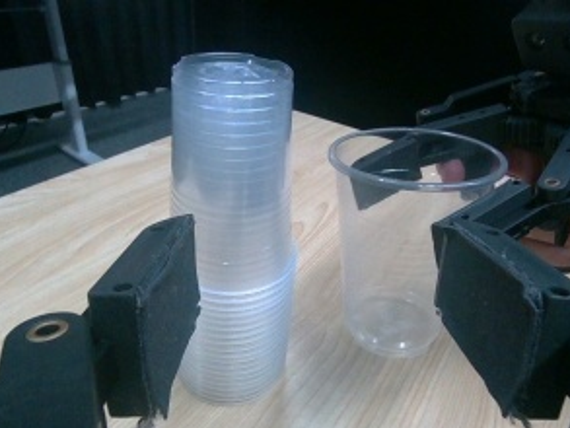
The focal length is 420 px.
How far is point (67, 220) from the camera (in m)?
0.396
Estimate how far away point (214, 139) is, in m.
0.167
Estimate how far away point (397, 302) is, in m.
0.185
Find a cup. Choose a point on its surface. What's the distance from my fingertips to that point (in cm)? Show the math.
Where the fingertips would meet: at (316, 262), depth ≈ 11.4 cm
Cup: at (413, 170), depth ≈ 21.3 cm
Forward = object depth − fingertip depth = 21.3 − 11.4 = 9.9 cm
Right of the fingertips ≈ 5.7 cm
Down from the fingertips ≈ -4.0 cm
Total distance = √(forward² + right² + down²) = √(9.9² + 5.7² + (-4.0)²) = 12.1 cm
